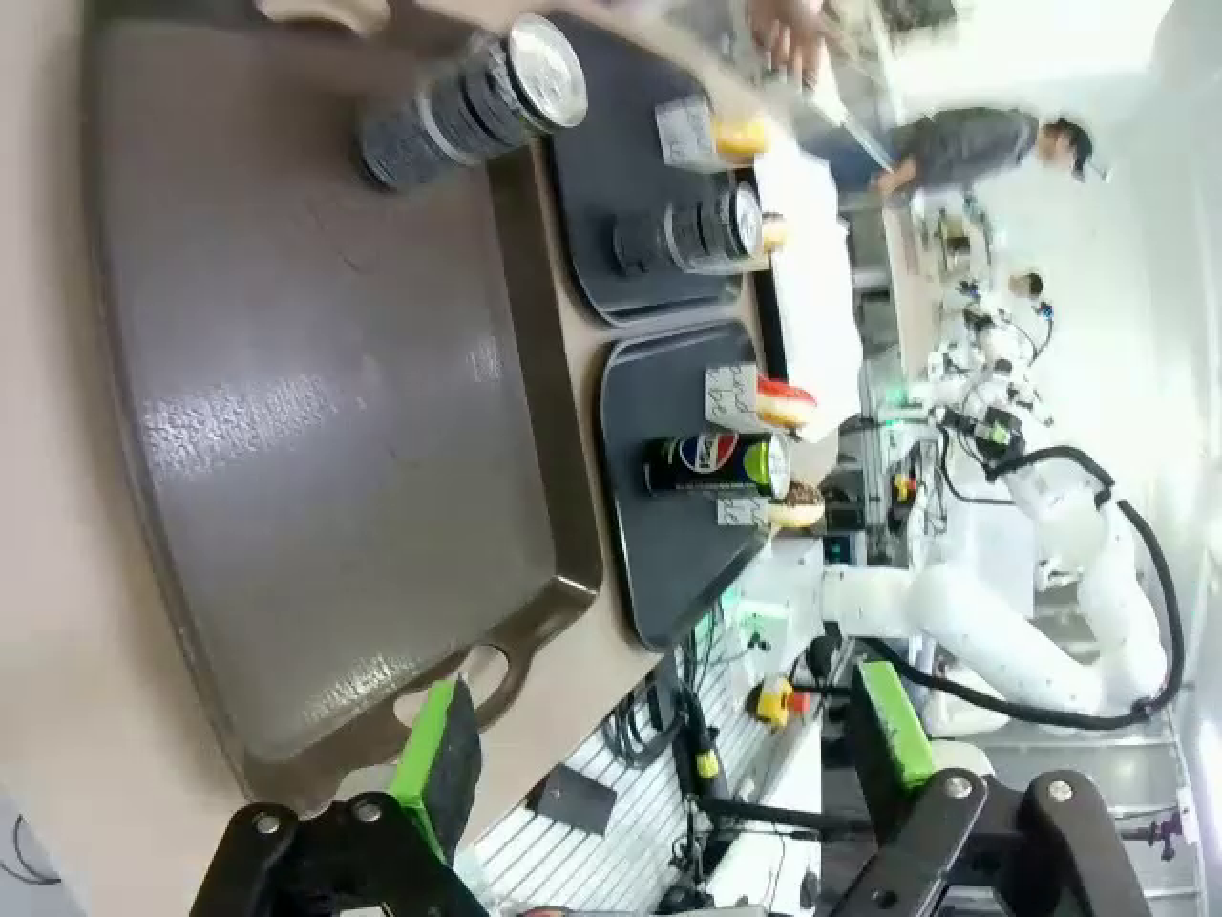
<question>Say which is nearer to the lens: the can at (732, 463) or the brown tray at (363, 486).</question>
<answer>the brown tray</answer>
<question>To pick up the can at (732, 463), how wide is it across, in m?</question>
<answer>0.045 m</answer>
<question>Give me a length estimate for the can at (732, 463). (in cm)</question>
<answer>11.9 cm</answer>
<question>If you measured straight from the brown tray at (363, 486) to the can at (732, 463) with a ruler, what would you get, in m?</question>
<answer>0.288 m</answer>
